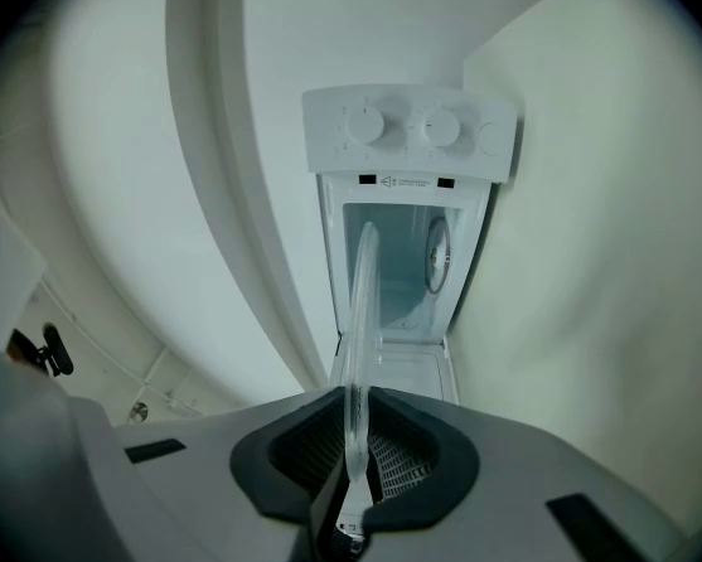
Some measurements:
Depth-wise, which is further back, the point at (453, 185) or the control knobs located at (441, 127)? point at (453, 185)
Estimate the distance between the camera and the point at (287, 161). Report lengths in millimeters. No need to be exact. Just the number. 532
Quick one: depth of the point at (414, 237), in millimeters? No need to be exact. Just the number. 540
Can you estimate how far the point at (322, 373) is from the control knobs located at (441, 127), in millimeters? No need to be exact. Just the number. 1668
